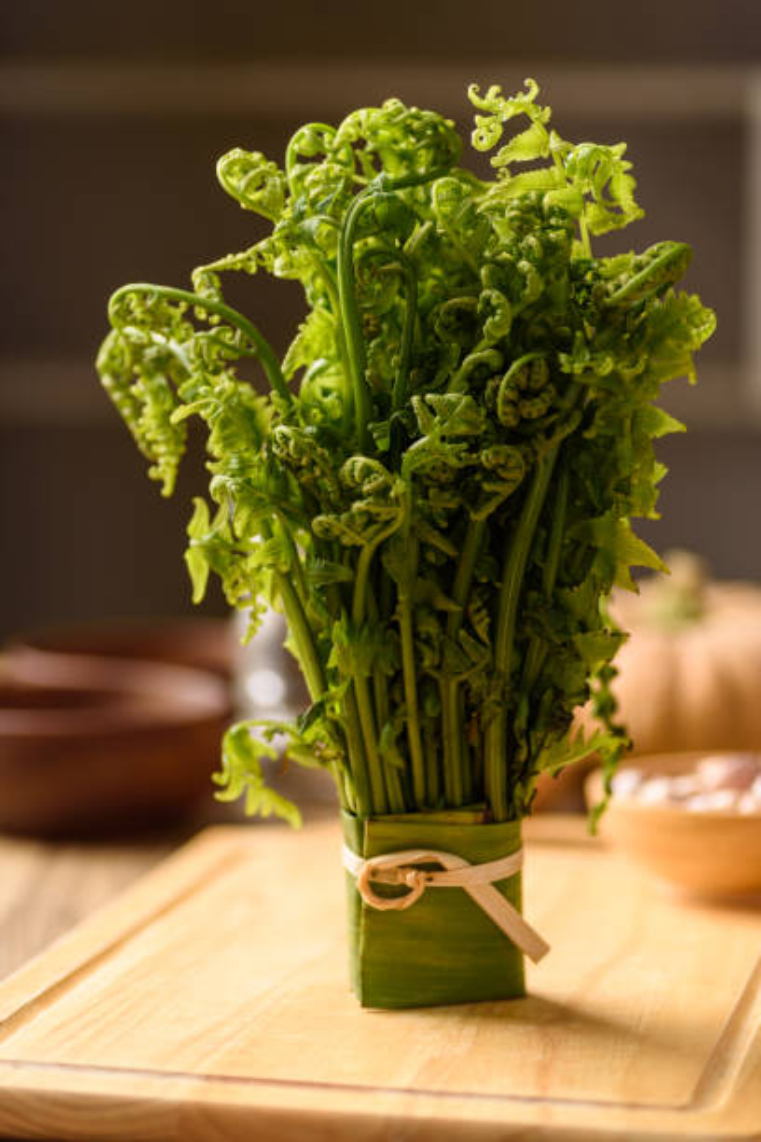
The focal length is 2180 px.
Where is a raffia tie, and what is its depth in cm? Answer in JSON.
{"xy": [446, 879], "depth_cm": 65.6}
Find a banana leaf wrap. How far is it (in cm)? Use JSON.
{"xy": [433, 922], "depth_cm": 65.9}
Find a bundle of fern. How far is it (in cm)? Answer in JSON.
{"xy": [424, 445], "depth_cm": 60.8}
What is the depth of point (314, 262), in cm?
63.4
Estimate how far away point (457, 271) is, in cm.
63.2
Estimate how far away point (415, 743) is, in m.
0.651
